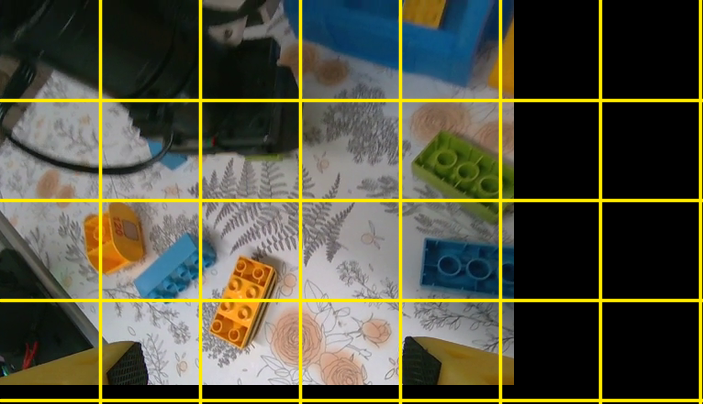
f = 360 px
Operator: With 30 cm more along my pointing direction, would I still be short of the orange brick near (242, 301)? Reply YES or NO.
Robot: NO
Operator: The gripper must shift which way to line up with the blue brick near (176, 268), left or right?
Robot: left
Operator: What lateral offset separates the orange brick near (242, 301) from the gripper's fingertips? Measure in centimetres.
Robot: 2.0 cm to the left
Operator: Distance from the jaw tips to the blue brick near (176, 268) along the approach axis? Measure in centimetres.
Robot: 17.5 cm
